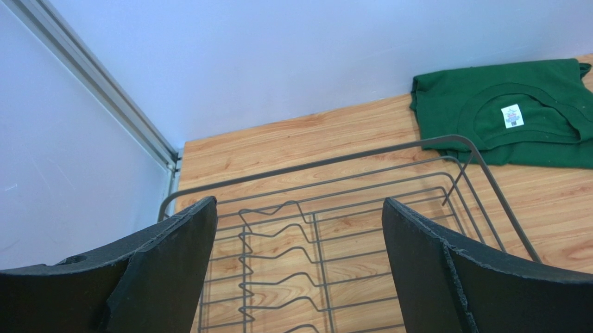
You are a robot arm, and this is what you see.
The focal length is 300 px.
What's the camera's distance to the dish rack at (x=299, y=279)?
A) 890 millimetres B) 422 millimetres
B) 422 millimetres
